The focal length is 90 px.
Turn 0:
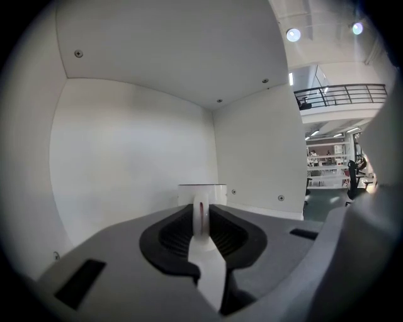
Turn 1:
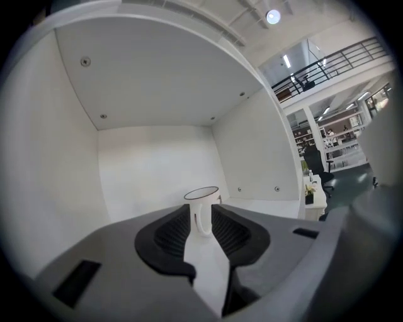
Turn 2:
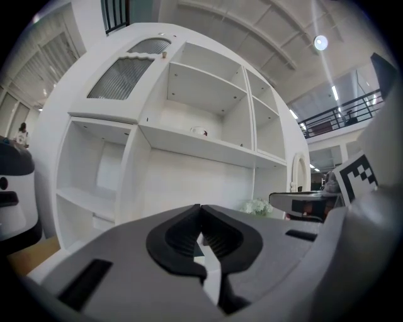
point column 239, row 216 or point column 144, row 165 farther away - Point column 144, row 165.
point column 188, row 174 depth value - 492 mm.
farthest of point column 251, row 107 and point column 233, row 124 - Point column 233, row 124.
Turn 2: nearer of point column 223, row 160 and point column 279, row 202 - Point column 279, row 202.
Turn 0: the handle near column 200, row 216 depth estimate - 93 mm.
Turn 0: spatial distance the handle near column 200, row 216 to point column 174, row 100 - 244 mm.
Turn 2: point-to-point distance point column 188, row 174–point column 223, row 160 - 210 mm.
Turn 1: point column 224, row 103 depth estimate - 244 mm.
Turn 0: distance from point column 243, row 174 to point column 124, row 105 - 317 mm.
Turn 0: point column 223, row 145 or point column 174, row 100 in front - Point column 174, row 100.
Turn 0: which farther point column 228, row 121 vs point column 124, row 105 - Point column 228, row 121.
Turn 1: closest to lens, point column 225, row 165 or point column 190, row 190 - Point column 190, row 190.
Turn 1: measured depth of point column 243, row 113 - 261 mm.
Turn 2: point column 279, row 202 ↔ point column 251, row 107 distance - 424 mm.
